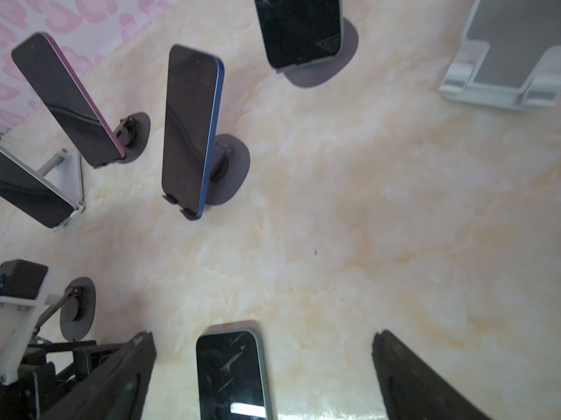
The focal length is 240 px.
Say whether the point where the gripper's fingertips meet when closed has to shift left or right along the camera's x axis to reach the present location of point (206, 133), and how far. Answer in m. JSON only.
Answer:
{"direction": "left", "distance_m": 0.059}

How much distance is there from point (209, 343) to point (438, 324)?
196mm

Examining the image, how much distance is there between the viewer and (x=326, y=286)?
21.1cm

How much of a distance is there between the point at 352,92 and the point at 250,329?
0.238 m

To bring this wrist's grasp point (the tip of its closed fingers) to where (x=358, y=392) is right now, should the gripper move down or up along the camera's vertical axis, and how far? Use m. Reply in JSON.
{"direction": "down", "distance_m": 0.080}

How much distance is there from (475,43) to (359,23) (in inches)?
4.86

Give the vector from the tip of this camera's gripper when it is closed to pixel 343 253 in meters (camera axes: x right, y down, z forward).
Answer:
(0.063, -0.015, 0.119)

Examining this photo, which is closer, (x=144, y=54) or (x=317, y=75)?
(x=317, y=75)

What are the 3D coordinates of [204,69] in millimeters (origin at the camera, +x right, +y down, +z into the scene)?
(-65, -112, 196)

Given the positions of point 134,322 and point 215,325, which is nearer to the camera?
point 215,325

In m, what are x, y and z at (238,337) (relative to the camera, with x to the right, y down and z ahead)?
(-0.040, 0.112, 0.218)

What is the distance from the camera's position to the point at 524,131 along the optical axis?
18.9cm

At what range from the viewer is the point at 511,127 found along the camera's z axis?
0.192 m

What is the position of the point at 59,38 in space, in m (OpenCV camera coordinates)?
(-0.447, -0.325, 0.441)

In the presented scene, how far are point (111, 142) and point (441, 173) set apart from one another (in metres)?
0.373

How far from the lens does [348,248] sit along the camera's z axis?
21.2cm

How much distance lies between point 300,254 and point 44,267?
0.797 ft

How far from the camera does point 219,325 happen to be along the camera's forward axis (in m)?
0.238

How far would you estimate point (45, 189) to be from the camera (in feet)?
1.073

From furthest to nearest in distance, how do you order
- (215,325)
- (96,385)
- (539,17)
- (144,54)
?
(144,54) > (215,325) > (539,17) > (96,385)

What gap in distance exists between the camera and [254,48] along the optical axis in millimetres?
306

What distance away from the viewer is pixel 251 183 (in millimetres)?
262

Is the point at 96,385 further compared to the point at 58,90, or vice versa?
the point at 58,90

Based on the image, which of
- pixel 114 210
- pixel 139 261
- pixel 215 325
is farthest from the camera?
pixel 114 210

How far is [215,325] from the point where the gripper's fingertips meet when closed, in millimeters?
170

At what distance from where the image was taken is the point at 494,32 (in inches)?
6.61

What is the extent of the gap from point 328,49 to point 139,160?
0.296 metres
